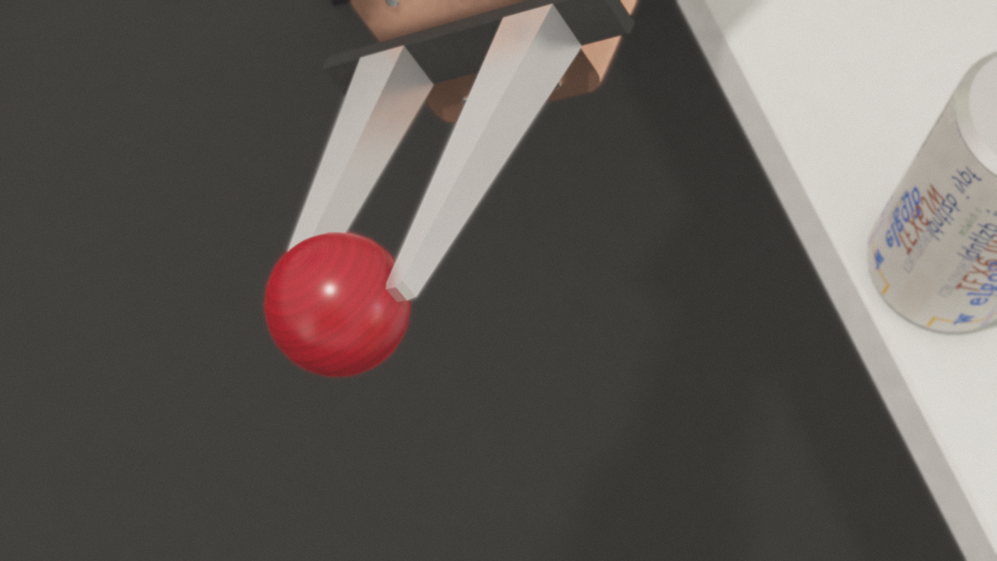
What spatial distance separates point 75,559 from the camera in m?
1.280

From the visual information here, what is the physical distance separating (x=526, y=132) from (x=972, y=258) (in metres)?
0.824

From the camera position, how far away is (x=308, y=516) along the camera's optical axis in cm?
131.4

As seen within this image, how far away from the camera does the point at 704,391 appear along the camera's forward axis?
1396 millimetres

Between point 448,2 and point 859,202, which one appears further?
point 859,202

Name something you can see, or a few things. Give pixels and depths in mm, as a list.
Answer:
- ball [335, 305]: 465 mm

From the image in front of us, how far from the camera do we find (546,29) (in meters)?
0.515

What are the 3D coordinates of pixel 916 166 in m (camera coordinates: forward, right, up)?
(0.699, 0.166, 0.045)

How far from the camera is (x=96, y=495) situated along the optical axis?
4.277 feet

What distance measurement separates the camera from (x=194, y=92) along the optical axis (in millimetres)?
1475

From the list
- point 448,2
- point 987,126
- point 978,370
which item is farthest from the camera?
point 978,370

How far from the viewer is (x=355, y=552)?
1305 mm

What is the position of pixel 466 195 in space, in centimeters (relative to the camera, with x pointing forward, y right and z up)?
(48.7, -0.9, 2.4)

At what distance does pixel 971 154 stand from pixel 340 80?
239 mm

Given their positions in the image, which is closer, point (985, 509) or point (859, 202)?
point (985, 509)

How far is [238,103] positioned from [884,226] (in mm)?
841

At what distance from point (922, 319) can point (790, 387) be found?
67.2 centimetres

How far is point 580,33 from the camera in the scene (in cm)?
52.3
